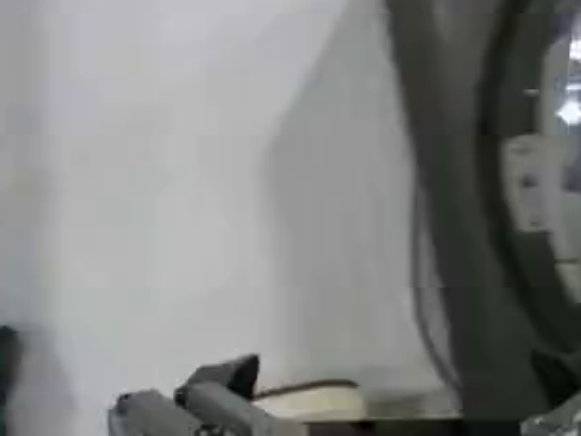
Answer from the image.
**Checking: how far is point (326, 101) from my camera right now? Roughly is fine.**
~4 ft.

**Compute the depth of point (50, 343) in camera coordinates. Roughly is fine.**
~5 ft.

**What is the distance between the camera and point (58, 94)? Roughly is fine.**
~5 ft.

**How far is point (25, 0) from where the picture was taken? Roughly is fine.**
~5 ft.

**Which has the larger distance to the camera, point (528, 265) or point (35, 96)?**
Point (35, 96).

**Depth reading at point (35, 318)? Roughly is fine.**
~5 ft.

